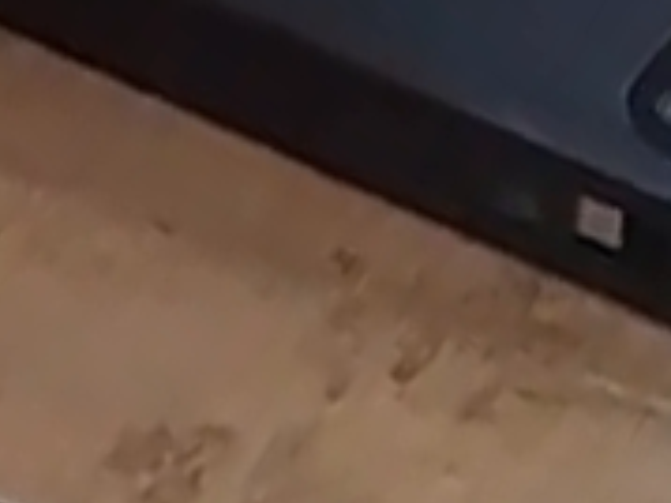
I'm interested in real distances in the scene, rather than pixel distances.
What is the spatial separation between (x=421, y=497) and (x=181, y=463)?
0.103 feet

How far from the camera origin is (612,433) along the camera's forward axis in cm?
28.8

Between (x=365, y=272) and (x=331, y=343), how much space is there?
14 mm

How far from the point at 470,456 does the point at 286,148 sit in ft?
0.200

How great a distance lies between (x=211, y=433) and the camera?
0.291 m

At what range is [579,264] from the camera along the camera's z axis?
30.2 cm

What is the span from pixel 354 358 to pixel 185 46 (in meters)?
0.057

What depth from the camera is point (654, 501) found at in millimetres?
280

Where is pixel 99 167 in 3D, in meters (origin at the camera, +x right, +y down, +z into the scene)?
(-0.035, -0.013, 0.327)

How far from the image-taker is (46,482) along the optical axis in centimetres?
28.7

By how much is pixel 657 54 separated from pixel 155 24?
0.251ft

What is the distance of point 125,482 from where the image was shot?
0.286 meters

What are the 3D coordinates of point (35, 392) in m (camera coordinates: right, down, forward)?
(-0.039, 0.018, 0.295)

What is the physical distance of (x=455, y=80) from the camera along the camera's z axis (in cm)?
30.0

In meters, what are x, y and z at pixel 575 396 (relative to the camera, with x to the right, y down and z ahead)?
(0.032, 0.019, 0.293)

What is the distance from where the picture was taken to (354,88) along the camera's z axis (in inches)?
12.14

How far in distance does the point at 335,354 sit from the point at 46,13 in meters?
0.077

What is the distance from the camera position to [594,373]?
0.295 m
